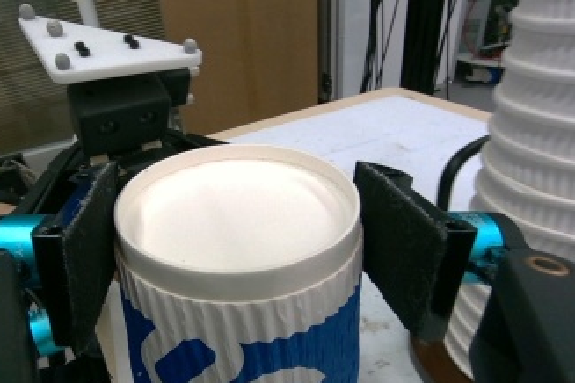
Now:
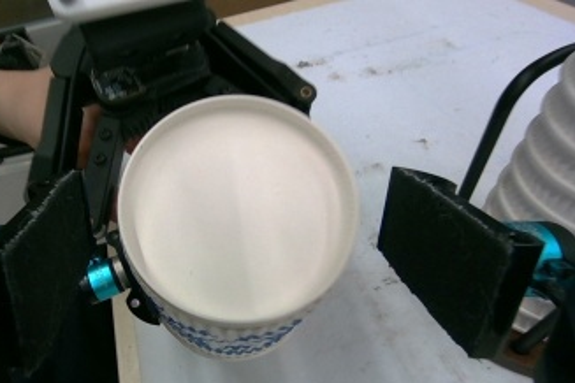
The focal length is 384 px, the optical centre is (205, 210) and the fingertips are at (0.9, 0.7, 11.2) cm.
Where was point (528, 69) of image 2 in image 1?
[457, 156]
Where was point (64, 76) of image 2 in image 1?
[52, 172]
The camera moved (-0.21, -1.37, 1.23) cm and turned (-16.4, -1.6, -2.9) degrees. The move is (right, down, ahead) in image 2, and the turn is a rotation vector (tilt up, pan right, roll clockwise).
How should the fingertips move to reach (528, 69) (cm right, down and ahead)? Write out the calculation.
Match in image 1: (457, 156)
Lens distortion: small
Without the rotation = (457, 156) rotated by (16.4, 1.6, 2.9) degrees = (500, 49)
Shift in x = 500 - 528 = -28 px
Pixels from centre = 500 - 205 = 295 px
Depth = (focal length * move right - pixels from centre * move ahead) / shift = (384 * (-0.21) - 295 * 1.23) / (-28) = (-80.64 - 362.85) / (-28) = -443.49 / (-28) = 15.8 cm
Right of the camera = (x - centre x) * depth / focal length = (528 - 205) * 15.8 / 384 = 13.3 cm
Down from the camera = (y - centre y) * depth / focal length = (69 - 210) * 15.8 / 384 = -5.8 cm
Offset = (right, down, depth) - fingertips = (13.3, -5.8, 15.8) - (0.9, 0.7, 11.2) = (12.4, -6.5, 4.6) cm
Between the fingers? no
